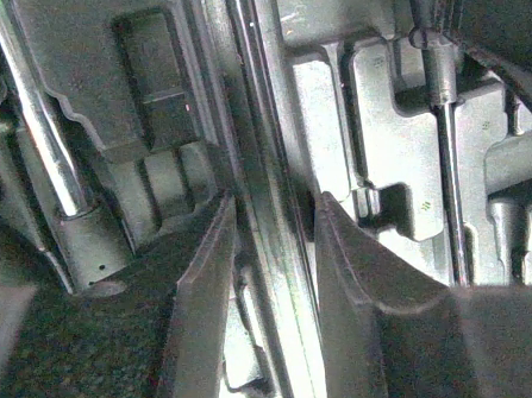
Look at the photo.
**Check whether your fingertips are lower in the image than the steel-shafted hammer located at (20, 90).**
yes

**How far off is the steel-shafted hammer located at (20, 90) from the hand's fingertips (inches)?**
3.1 in

